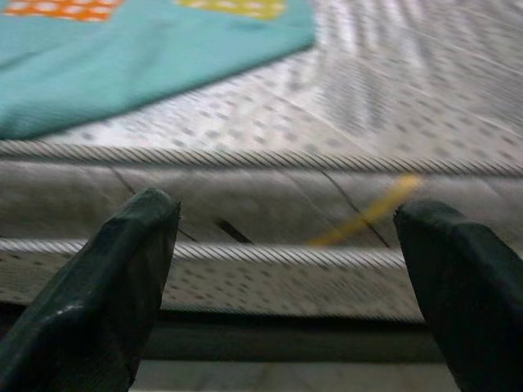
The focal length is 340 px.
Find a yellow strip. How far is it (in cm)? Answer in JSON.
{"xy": [407, 183], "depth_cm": 23.5}
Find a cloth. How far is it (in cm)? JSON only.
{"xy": [71, 73], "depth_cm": 27.1}
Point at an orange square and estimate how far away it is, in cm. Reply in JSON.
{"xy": [102, 14], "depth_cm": 36.1}
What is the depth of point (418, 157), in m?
0.248
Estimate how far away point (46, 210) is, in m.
0.234
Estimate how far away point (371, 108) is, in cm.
28.2
